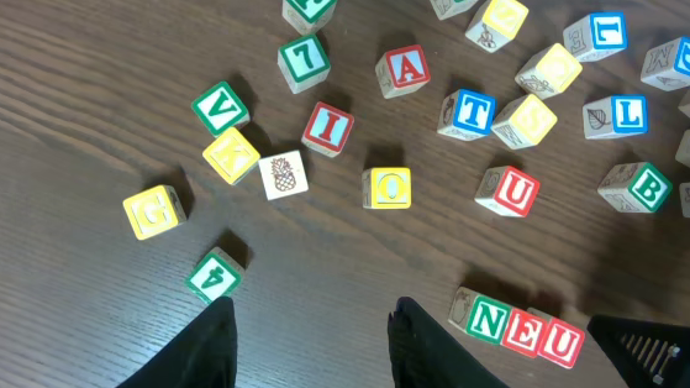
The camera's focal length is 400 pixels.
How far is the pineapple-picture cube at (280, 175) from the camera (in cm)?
28.6
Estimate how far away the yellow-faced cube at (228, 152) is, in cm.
27.6
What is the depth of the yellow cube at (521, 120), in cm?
31.0
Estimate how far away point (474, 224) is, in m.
0.33
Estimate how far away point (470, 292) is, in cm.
31.1
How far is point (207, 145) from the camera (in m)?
0.31
